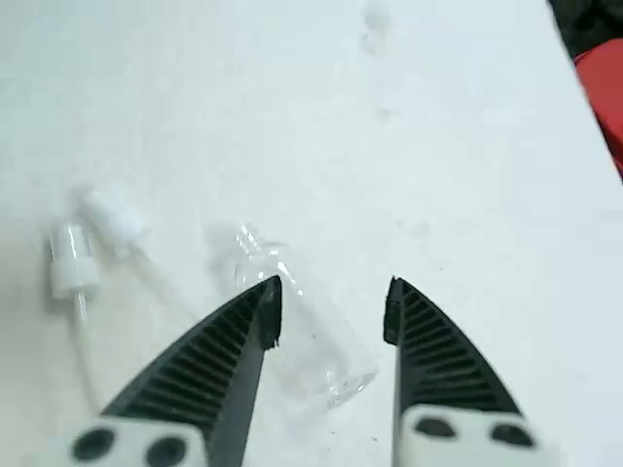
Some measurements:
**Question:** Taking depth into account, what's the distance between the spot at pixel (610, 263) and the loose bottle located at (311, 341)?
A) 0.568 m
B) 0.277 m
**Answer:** B

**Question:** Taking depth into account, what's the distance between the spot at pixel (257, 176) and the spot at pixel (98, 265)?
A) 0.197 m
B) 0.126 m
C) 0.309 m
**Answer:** B

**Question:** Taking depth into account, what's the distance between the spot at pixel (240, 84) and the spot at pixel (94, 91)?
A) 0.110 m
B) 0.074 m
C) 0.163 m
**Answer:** A

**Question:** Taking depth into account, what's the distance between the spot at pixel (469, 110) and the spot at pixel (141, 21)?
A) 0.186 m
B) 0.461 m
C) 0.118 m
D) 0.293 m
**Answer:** D

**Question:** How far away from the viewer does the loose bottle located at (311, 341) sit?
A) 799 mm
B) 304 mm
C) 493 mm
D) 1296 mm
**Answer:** B

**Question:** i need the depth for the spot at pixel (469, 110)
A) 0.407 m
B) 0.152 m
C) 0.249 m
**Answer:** A

